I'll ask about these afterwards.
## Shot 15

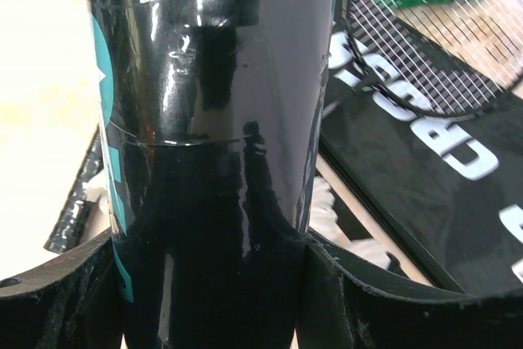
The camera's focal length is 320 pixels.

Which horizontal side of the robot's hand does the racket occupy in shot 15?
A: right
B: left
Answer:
A: right
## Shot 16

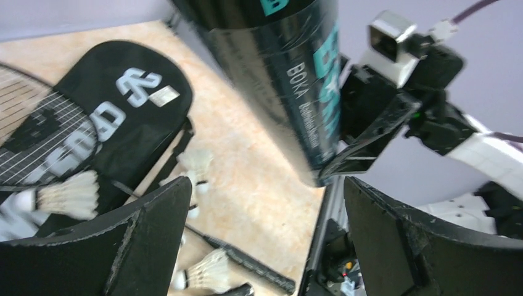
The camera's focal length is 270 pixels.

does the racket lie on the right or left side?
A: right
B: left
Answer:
B: left
